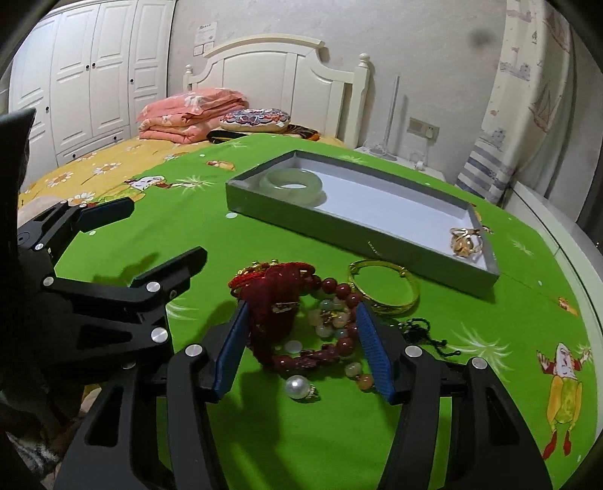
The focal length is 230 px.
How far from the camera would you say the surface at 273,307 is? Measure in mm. approx. 120 millimeters
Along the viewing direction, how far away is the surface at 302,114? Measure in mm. approx. 1250 millimeters
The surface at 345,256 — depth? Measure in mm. approx. 203 millimeters
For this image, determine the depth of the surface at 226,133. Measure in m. approx. 1.005 meters
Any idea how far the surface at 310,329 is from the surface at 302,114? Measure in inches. approx. 55.4 inches
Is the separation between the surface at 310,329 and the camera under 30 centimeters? yes
